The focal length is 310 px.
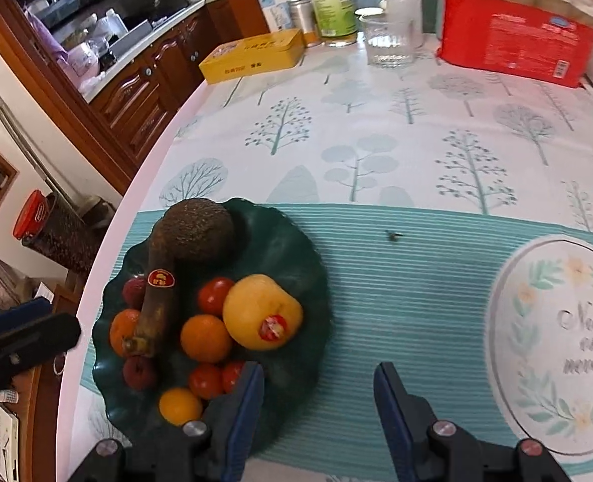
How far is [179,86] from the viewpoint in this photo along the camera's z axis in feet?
4.87

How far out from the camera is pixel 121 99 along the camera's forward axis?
1.11 m

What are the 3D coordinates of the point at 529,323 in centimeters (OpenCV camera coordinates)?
(18.4, 5.8, 18.6)

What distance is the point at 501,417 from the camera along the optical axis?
0.510 ft

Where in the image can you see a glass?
(385, 40)

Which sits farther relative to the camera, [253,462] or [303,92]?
[303,92]

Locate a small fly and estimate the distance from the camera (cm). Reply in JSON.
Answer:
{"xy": [393, 235], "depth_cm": 25.8}

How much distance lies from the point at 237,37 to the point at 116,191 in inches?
55.24

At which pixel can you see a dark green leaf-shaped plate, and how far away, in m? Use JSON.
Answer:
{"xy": [287, 246], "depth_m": 0.255}

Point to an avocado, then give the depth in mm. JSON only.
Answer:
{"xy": [196, 230], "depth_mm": 240}

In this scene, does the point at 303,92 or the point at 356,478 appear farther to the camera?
the point at 303,92

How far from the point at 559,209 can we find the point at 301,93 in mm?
369

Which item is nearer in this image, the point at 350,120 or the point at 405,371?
the point at 405,371

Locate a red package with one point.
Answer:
(517,40)

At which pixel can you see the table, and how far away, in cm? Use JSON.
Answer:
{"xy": [417, 145], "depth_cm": 31.0}

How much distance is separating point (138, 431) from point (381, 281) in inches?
9.57

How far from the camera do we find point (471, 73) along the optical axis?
38.1 cm

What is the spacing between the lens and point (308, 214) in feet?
0.96

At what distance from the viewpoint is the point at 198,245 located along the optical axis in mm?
242

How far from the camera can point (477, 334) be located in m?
0.19

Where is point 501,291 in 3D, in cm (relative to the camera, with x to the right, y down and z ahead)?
(16.5, 3.6, 20.6)

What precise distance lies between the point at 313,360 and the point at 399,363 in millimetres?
64

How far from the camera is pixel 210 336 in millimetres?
206
